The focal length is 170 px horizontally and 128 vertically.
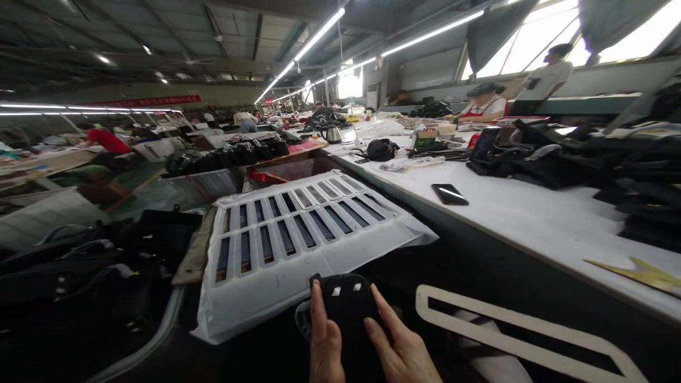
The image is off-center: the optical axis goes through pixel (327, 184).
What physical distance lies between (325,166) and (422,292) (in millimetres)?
1398

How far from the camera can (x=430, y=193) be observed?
25.72 inches

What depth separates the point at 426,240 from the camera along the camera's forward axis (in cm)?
57.8

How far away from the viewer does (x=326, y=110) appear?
2568 mm

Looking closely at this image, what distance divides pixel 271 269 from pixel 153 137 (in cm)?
816.5

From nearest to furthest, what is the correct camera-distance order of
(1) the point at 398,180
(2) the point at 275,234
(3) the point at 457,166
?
(2) the point at 275,234 → (1) the point at 398,180 → (3) the point at 457,166

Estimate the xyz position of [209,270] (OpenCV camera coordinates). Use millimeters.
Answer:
(-393, 380, 549)

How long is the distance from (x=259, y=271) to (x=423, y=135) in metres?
1.26

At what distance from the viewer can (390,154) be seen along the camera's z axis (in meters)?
0.98

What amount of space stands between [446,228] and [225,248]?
0.84 meters

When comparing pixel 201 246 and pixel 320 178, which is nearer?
pixel 201 246

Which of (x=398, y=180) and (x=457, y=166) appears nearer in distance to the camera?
(x=398, y=180)

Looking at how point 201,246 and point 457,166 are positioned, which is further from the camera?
point 457,166

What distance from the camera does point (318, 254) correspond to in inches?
22.01

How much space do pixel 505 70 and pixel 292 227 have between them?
522.5cm

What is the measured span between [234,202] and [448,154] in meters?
1.27

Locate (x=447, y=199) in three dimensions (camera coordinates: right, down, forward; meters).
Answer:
(0.441, 0.072, 0.605)

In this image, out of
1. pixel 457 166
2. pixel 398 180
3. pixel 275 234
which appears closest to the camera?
pixel 275 234

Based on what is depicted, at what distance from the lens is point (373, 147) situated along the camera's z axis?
3.454 feet

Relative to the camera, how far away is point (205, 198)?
142.3 cm

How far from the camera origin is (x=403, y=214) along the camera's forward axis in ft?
2.24

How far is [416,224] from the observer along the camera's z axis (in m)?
0.62

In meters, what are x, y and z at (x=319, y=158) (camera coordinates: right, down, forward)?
(-0.075, -0.350, 1.634)
